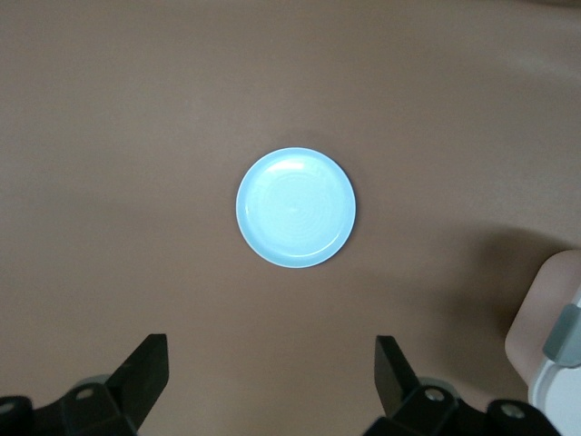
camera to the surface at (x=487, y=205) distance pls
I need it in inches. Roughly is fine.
20 inches
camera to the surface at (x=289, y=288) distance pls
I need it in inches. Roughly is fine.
23 inches
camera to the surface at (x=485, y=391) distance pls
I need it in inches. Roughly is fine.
21 inches
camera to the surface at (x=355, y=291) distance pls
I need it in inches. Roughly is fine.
22 inches
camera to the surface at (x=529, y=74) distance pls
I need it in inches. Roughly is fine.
19 inches
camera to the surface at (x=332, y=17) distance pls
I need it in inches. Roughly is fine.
20 inches
